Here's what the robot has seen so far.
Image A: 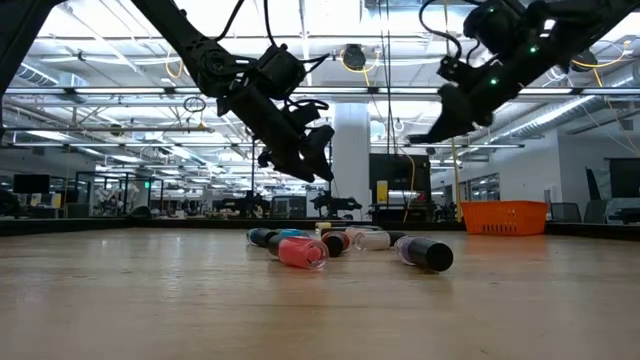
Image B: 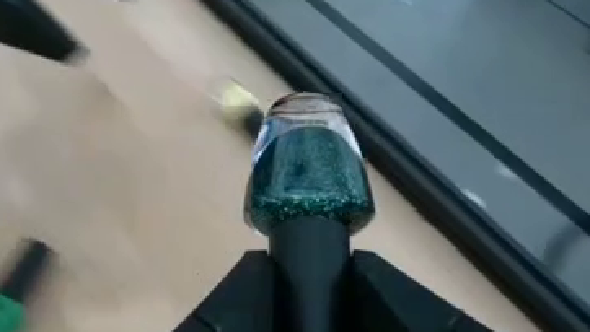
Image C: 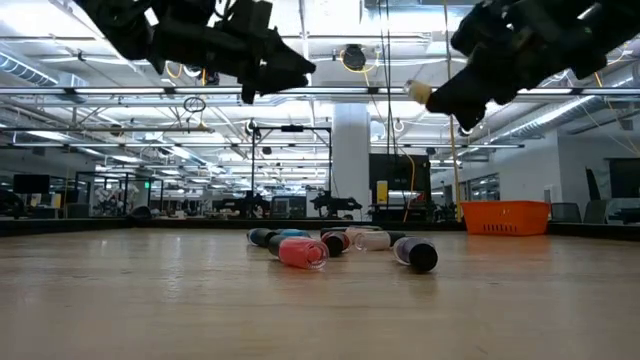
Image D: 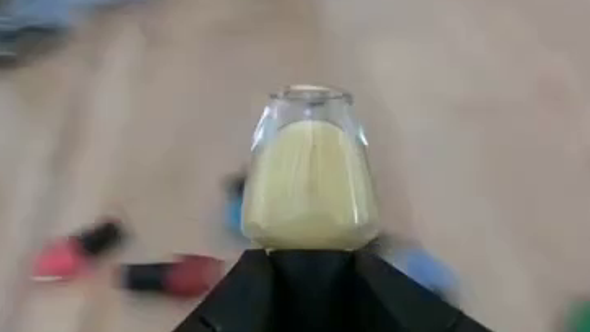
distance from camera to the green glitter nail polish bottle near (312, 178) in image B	4.1 inches
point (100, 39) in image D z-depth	20.4 inches
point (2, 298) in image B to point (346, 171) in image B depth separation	4.8 inches
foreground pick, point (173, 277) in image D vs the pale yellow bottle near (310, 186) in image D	The pale yellow bottle near (310, 186) in image D
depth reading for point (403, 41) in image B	76.7 inches
